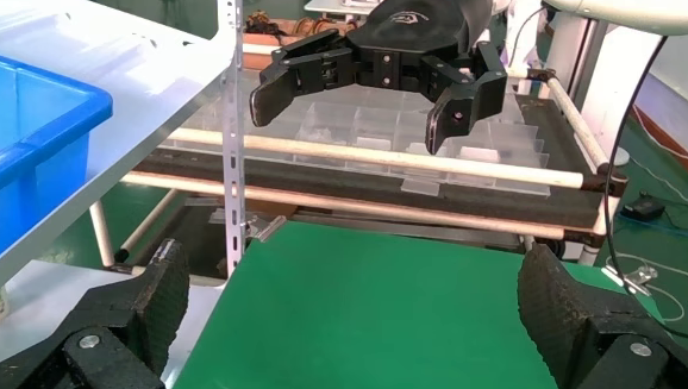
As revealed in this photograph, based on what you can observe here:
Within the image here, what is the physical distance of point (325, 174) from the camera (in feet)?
3.56

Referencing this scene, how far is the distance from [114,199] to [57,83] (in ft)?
6.72

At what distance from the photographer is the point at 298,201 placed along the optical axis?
1.06 meters

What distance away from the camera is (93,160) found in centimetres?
39.1

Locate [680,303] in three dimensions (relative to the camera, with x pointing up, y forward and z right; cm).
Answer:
(-46.1, 216.6, 140.6)

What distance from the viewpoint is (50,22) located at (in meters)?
0.61

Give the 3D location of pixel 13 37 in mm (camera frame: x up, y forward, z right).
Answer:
(167, 549, -352)

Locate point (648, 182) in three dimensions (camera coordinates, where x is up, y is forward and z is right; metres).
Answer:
(0.065, 3.064, 1.769)

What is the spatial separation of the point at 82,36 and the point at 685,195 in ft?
10.69

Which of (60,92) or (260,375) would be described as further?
(260,375)

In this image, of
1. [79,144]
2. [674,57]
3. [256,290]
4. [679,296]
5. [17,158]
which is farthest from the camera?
[674,57]

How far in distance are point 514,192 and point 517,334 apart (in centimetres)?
43.0

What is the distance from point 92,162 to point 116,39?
272 mm

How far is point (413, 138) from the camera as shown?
3.815 feet

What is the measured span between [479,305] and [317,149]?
17.84 inches

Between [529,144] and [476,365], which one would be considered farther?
[529,144]

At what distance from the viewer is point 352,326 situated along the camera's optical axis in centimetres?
65.4

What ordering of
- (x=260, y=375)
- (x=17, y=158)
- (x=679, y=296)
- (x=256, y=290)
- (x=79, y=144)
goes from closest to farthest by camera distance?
(x=17, y=158) < (x=79, y=144) < (x=260, y=375) < (x=256, y=290) < (x=679, y=296)

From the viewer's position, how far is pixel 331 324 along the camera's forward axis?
654 mm

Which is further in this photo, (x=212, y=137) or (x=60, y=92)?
(x=212, y=137)

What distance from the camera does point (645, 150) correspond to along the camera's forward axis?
3458mm

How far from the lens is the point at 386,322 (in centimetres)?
66.5

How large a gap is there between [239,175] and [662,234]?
2563 mm
